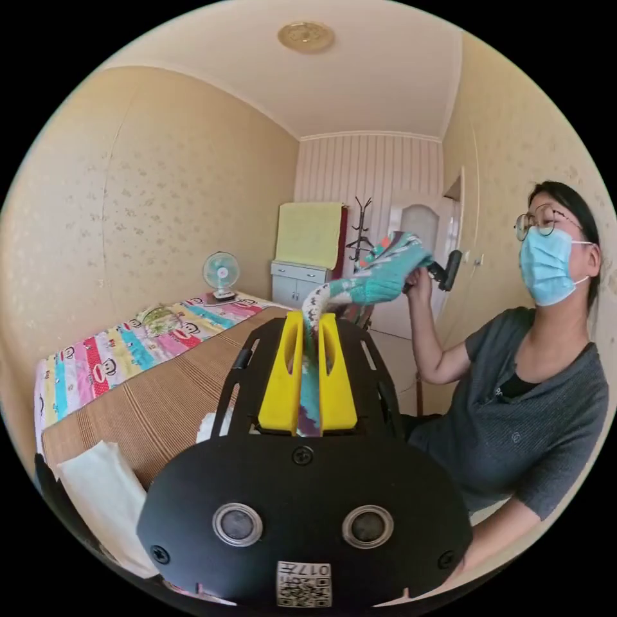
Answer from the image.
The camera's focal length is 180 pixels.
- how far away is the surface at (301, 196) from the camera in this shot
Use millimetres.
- 3009 millimetres.
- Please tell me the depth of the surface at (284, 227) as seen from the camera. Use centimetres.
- 291.6 centimetres.
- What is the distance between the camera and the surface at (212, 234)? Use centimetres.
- 194.8 centimetres.
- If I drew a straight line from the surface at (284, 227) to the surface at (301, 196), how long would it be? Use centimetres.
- 76.9 centimetres.
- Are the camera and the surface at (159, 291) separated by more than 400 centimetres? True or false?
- False.
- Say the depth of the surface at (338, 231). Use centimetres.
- 259.8 centimetres.
